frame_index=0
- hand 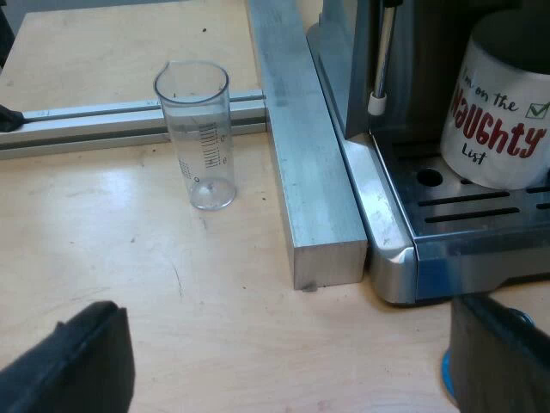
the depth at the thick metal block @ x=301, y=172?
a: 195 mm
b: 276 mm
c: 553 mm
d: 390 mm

d: 390 mm

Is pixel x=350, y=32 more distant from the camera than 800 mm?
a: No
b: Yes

a: No

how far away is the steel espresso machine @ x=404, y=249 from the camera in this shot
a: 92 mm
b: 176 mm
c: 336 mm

c: 336 mm

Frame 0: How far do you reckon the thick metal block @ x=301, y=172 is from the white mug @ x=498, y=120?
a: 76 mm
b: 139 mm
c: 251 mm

b: 139 mm

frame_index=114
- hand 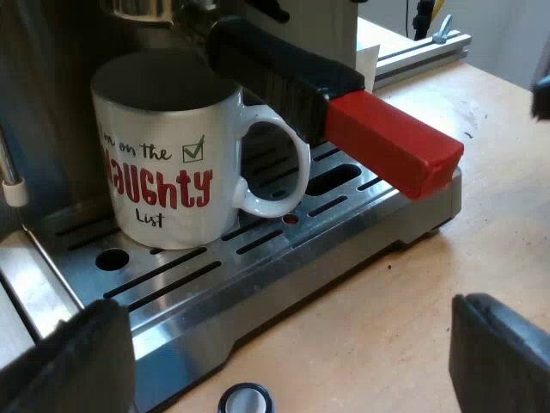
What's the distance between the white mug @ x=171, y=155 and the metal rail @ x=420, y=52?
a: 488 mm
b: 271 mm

a: 488 mm

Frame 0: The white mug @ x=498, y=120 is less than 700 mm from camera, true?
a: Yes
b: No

a: Yes

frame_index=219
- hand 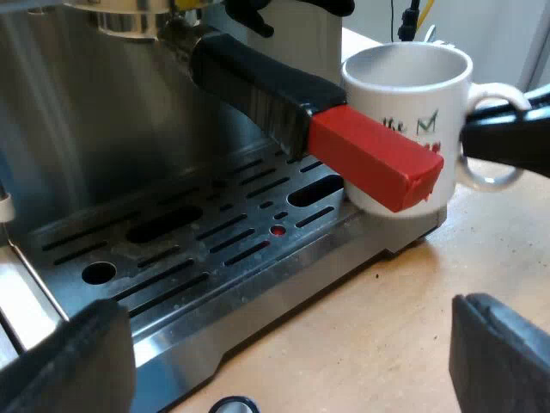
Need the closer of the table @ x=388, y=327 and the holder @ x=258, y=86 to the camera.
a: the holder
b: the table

a: the holder

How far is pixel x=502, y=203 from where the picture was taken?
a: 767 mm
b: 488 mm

b: 488 mm

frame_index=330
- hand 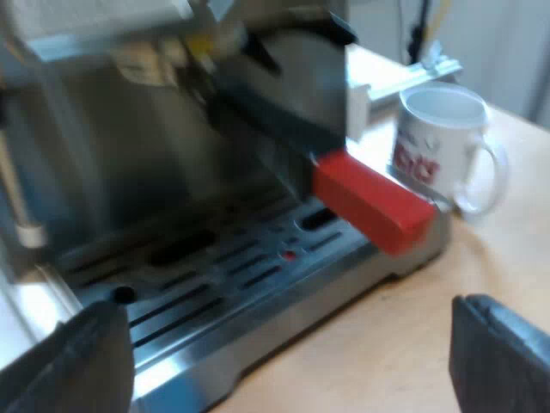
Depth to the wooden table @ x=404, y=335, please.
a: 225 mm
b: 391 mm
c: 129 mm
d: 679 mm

b: 391 mm

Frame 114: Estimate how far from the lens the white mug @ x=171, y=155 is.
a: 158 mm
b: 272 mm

b: 272 mm

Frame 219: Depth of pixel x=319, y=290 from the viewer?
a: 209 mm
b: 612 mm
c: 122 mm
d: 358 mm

d: 358 mm

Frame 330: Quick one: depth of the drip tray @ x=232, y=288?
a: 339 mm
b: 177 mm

a: 339 mm

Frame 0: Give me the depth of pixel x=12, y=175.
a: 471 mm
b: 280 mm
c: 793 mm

a: 471 mm

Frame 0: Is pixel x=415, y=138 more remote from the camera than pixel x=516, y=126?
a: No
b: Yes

b: Yes

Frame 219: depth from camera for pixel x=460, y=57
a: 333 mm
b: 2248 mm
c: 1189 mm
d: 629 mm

a: 333 mm

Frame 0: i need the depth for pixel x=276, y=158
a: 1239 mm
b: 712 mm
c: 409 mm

c: 409 mm

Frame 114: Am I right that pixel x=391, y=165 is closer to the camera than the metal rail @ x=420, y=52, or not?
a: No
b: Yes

b: Yes

